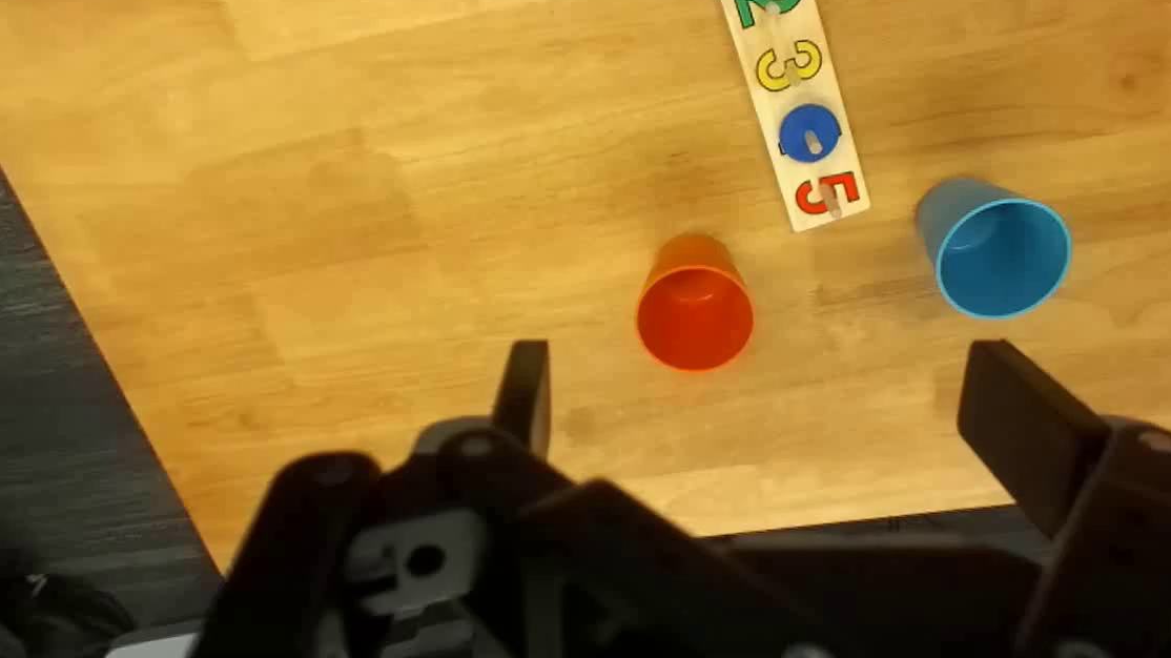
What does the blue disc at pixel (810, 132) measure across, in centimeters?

Around 4.1 centimeters across.

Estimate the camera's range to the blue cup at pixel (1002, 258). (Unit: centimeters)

Its depth is about 51.0 centimeters.

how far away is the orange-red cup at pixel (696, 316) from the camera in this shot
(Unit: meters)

Depth: 0.565 meters.

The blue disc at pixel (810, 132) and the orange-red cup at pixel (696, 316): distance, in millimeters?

Approximately 153 millimeters.

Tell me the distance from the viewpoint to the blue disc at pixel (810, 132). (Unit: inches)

The blue disc at pixel (810, 132) sits about 20.0 inches away.

